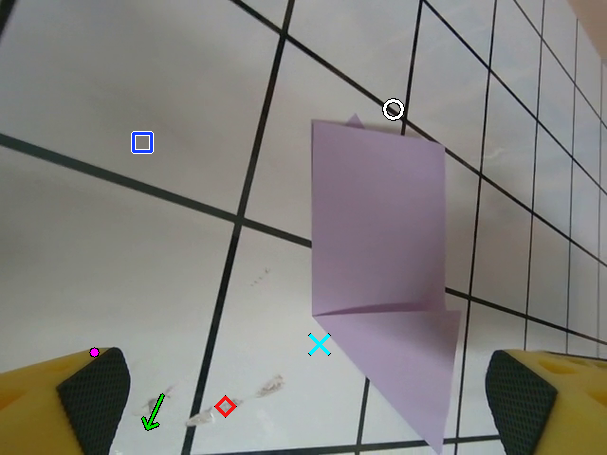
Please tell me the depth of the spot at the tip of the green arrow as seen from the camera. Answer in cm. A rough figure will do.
~14 cm

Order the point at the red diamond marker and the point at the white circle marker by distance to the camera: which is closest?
the point at the red diamond marker

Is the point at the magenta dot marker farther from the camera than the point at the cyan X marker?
no

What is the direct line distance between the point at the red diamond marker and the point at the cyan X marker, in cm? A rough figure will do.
~6 cm

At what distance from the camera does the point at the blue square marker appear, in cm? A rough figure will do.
~15 cm

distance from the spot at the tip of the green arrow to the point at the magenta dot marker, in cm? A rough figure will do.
~7 cm

